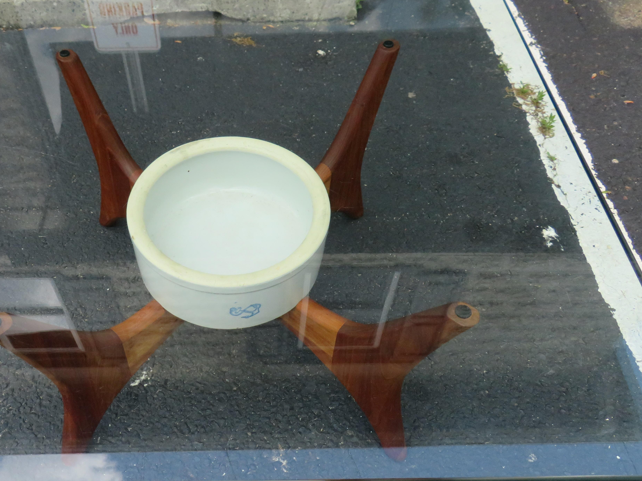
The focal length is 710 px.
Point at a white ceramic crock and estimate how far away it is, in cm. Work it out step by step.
Location: (229, 230)
Edges: (130, 234), (329, 225)
Size in the image = √((329 - 130)² + (234 - 225)²) = 199 px
Actual size ≈ 24.8 cm
Depth = focal length × actual size / size in the image = 710 × 24.8 / 199 = 88.5 cm
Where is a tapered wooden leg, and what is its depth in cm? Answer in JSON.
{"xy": [85, 360], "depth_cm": 86.2}
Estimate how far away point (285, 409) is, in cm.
88.5
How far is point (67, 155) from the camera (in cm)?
119.0
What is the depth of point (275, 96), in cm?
133.1
